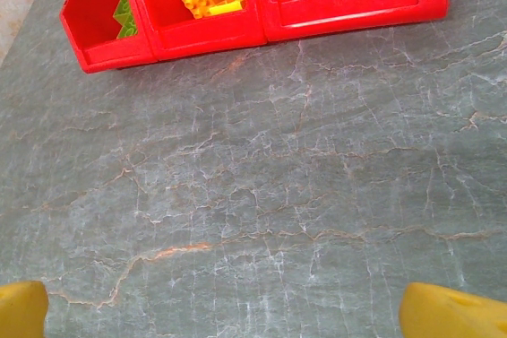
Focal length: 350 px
**Question:** What's the approach distance from the fingertips to the bins at <346, 10>?
**Answer:** Approximately 19.3 cm

**Question:** how much left or right till im lined up with the bins at <346, 10>
**Answer:** 8.3 cm to the right

**Question:** Give the vertical distance between the gripper's pointing direction and the bins at <346, 10> in the hand-mounted camera view.
**Answer:** 6.5 cm up

